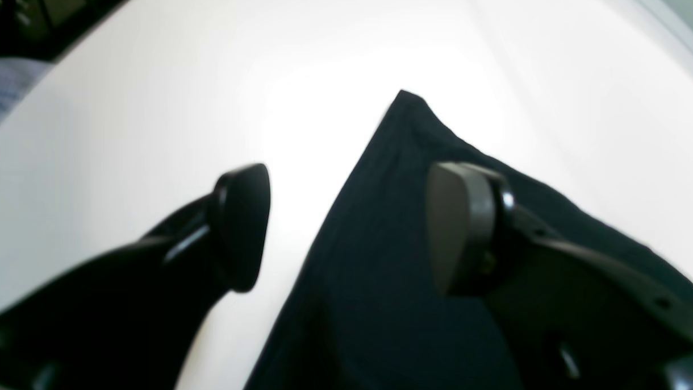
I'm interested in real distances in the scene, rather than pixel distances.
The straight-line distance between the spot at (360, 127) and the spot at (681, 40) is 0.47 metres.
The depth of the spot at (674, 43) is 0.39 metres.
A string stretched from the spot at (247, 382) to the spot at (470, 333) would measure 0.17 metres.
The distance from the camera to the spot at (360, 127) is 0.28 metres.
